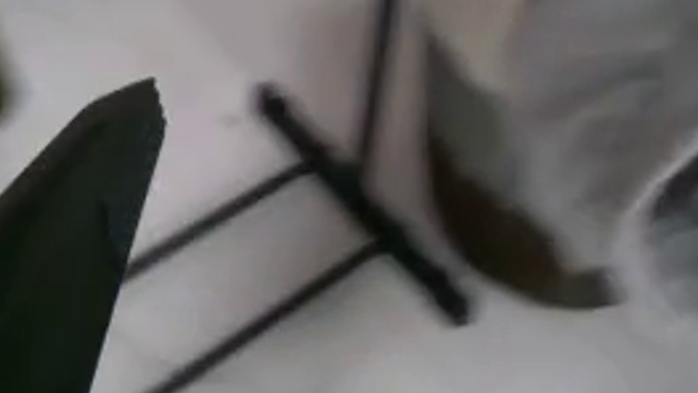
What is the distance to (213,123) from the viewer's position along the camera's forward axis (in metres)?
1.10

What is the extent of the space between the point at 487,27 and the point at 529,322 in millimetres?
423

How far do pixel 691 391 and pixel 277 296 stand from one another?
47.5 cm

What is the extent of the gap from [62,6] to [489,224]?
2.185ft

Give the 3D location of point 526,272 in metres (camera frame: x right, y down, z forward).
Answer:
(0.196, 0.082, 0.940)

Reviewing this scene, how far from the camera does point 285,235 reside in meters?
1.03

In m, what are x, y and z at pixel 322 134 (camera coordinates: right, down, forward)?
(-0.030, -0.080, 1.101)

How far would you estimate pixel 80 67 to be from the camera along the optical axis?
113.1cm

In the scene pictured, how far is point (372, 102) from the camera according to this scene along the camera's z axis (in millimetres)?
872

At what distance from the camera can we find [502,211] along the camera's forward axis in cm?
87.5

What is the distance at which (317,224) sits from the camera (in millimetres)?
1041

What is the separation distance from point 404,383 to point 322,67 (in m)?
0.44

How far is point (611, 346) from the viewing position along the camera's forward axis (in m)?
0.98

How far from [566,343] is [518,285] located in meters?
0.09

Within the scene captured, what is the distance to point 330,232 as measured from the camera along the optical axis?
3.397 feet

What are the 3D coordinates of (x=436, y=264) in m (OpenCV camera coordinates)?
(0.104, 0.077, 0.998)

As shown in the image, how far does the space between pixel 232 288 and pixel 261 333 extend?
6.3 cm

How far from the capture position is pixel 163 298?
974 millimetres
